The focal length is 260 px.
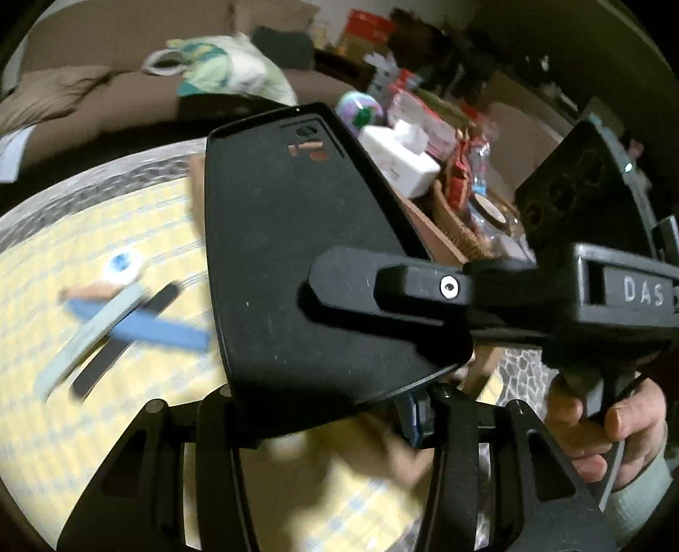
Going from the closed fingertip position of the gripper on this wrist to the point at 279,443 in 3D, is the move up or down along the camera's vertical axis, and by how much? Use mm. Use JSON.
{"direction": "down", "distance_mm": 111}

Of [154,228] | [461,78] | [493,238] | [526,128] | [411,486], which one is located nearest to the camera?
[411,486]

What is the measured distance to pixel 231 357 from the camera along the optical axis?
8.8 cm

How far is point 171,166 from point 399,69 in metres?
2.025

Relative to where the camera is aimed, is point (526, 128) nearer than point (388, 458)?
No

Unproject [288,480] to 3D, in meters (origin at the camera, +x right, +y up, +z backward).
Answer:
(-0.041, -0.174, -0.169)

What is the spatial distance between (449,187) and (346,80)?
3.863ft

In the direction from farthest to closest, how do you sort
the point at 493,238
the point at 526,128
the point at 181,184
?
the point at 526,128 → the point at 493,238 → the point at 181,184

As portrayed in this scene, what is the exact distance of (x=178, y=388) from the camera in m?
0.183

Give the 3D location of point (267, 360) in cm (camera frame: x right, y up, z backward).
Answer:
(-2.5, -3.0, -8.7)

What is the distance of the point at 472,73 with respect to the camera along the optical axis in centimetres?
189.1

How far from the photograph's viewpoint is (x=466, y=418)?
66 mm

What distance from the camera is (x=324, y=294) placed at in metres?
0.070

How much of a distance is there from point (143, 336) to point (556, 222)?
31.1 cm

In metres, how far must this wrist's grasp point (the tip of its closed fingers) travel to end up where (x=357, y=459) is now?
0.150

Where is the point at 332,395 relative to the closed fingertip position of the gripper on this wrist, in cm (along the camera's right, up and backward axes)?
(-0.2, -0.6, 4.8)

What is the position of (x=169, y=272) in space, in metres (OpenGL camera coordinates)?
(-0.185, 0.002, -0.246)

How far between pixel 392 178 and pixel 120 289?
0.478 metres

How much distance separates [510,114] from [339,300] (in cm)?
176.0

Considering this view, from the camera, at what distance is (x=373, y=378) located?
0.083m

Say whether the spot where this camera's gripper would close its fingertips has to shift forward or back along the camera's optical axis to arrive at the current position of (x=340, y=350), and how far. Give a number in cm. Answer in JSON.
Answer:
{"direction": "back", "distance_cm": 4.3}

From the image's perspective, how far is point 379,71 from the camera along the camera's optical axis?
1.463m

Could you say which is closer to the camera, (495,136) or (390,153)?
(390,153)

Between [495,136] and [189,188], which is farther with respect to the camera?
[495,136]

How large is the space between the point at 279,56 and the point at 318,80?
0.890 feet

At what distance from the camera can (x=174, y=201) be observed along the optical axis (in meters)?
0.305

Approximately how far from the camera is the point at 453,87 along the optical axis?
208.8 centimetres
